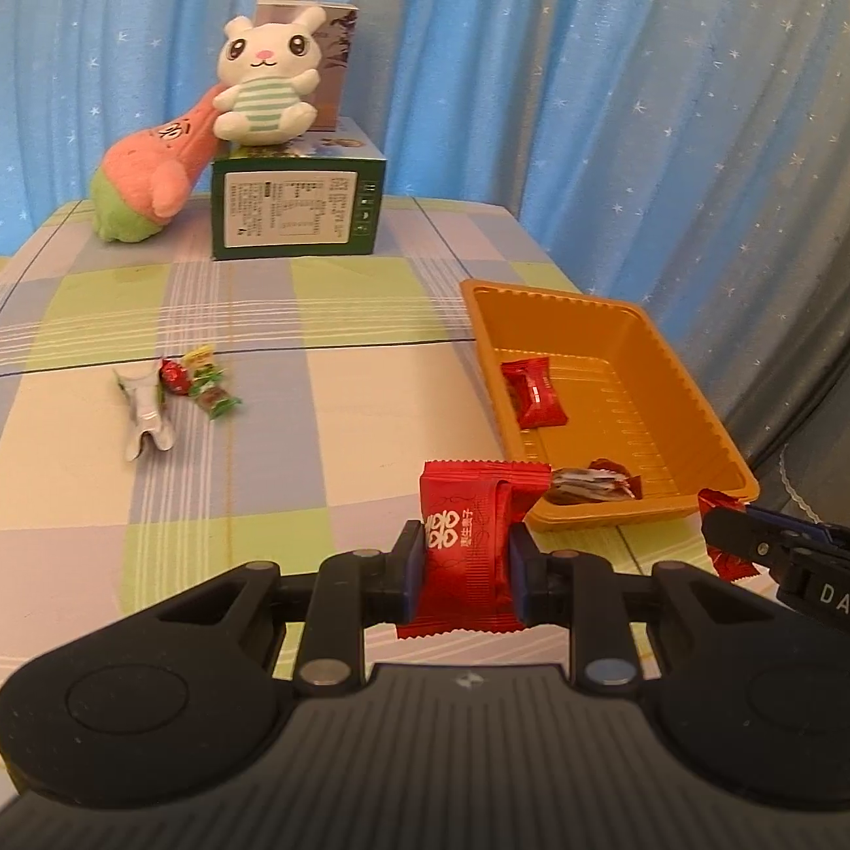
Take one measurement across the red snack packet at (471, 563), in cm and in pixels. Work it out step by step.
Real span: about 5.1 cm
Opposite edges: (461, 630), (488, 460)
Span in the image = sqrt((488 - 461)^2 + (630 - 460)^2) = 172 px
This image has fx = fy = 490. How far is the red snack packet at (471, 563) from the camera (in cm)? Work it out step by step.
Distance from the camera = focal length * real span / span in the image = 490 * 5.1 / 172 = 14.5 cm
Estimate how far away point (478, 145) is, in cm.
80.2
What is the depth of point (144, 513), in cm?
28.2
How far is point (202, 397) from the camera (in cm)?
35.3
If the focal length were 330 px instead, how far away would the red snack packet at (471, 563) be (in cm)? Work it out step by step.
Distance from the camera = focal length * real span / span in the image = 330 * 5.1 / 172 = 9.8 cm
